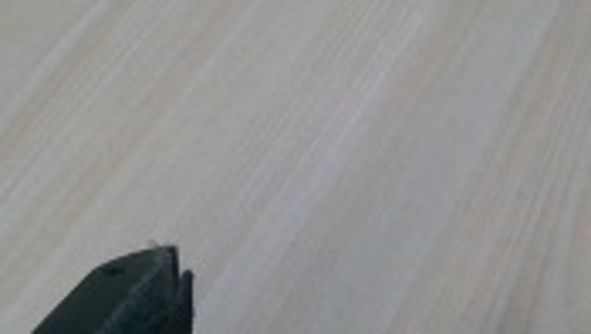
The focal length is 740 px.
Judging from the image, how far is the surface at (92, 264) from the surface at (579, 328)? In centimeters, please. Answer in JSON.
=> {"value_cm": 11.5}
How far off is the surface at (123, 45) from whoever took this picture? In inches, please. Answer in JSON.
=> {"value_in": 8.7}
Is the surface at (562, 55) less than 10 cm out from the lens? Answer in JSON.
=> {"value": false}
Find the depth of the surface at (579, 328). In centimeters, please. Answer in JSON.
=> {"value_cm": 15.6}
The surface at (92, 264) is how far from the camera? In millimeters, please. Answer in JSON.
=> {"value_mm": 179}
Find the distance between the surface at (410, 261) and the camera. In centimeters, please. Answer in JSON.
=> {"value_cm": 17.0}
